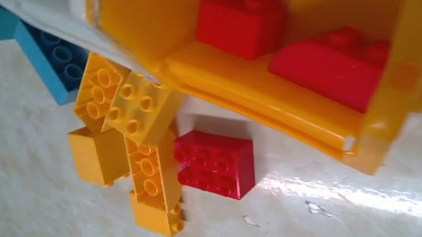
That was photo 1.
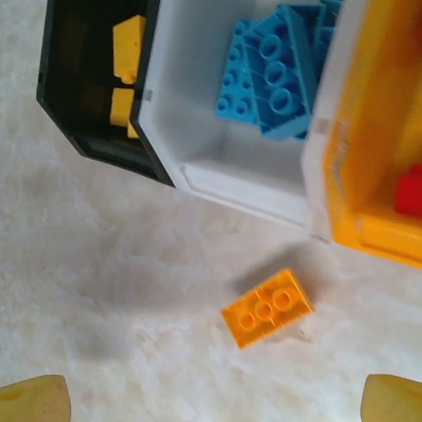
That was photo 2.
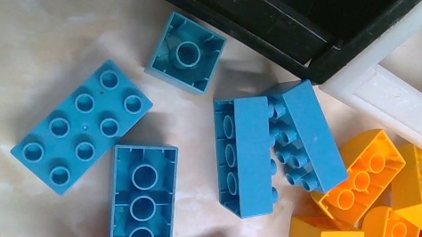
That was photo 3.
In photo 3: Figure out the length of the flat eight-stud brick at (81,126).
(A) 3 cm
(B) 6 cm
B
